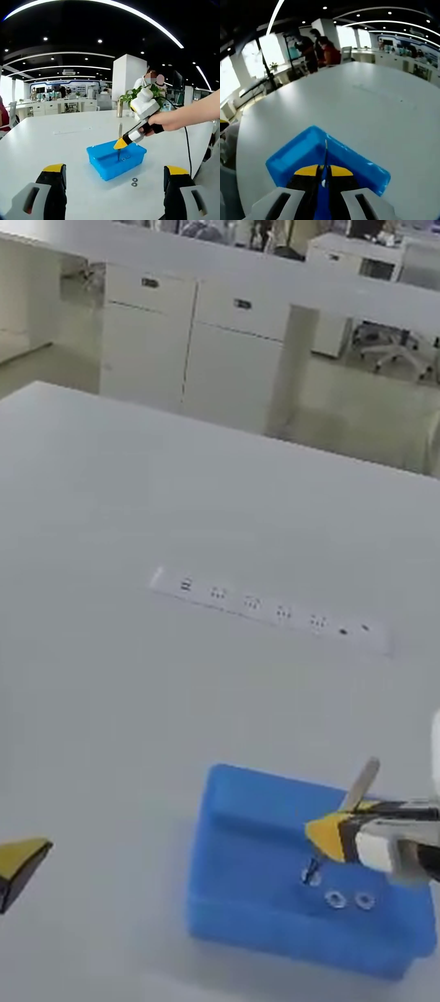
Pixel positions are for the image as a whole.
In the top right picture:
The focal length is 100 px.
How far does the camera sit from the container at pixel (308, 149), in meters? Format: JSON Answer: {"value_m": 0.188}
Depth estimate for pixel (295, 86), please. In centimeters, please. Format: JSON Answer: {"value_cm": 57.3}
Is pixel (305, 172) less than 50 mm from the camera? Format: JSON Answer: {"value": false}
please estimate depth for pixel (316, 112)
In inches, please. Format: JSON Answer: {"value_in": 12.5}
